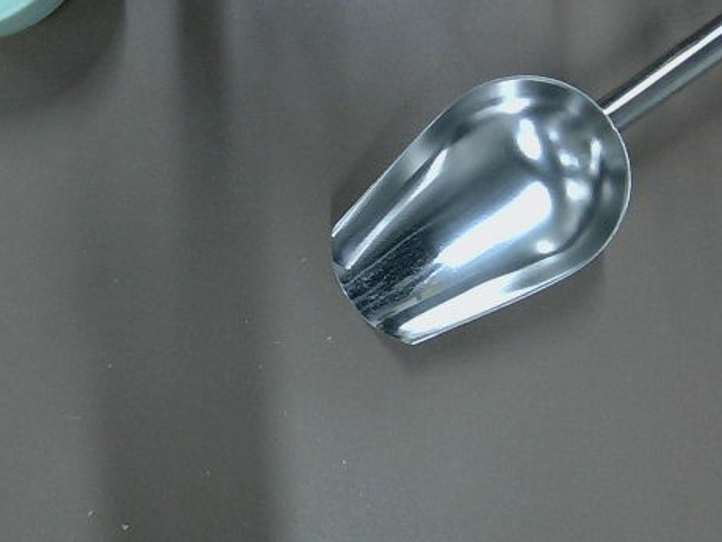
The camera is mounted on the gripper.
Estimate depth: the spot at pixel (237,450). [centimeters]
36.9cm
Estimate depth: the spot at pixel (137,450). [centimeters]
36.9cm
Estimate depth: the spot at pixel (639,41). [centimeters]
37.7cm
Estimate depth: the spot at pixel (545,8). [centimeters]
37.7cm
